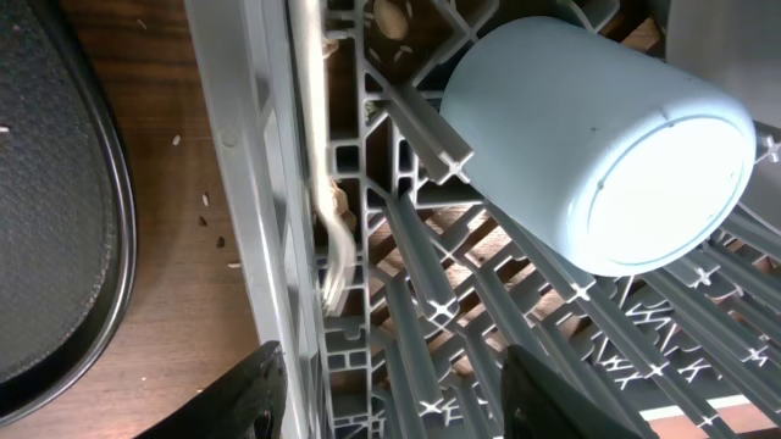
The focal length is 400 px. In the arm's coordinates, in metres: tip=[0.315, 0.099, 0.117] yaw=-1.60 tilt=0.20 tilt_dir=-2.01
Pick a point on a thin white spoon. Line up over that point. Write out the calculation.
Thin white spoon: at (325, 183)
Spot straight below the gripper: (346, 181)
Offset right in the picture: about -0.010 m
Offset up in the picture: about -0.001 m
Picture right, in the arm's axes = (cos(yaw), sin(yaw)) = (cos(-1.60), sin(-1.60)) = (-0.029, -1.000)
Picture up, in the arm's axes = (-sin(yaw), cos(yaw)) = (1.000, -0.029)
Move = offset right * picture right + offset up * picture up = -0.010 * (-0.029, -1.000) + (-0.001) * (1.000, -0.029) = (-0.001, 0.010) m
Goal = tip + move = (0.315, 0.099) + (-0.001, 0.010) = (0.314, 0.109) m
Length of the move = sqrt((-0.001)^2 + 0.010^2) = 0.010 m
Lined up before the move (within 0.02 m)? 0.010 < 0.02, so yes
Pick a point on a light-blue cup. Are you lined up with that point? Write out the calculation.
Light-blue cup: at (599, 145)
Spot straight below the gripper: (346, 181)
Offset right in the picture: about 0.060 m
Offset up in the picture: about 0.044 m
Picture right, in the arm's axes = (cos(yaw), sin(yaw)) = (cos(-1.60), sin(-1.60)) = (-0.029, -1.000)
Picture up, in the arm's axes = (-sin(yaw), cos(yaw)) = (1.000, -0.029)
Move = offset right * picture right + offset up * picture up = 0.060 * (-0.029, -1.000) + 0.044 * (1.000, -0.029) = (0.042, -0.061) m
Goal = tip + move = (0.315, 0.099) + (0.042, -0.061) = (0.357, 0.038) m
Length of the move = sqrt(0.042^2 + (-0.061)^2) = 0.074 m
Lined up (within 0.02 m)? 0.074 >= 0.02, so no
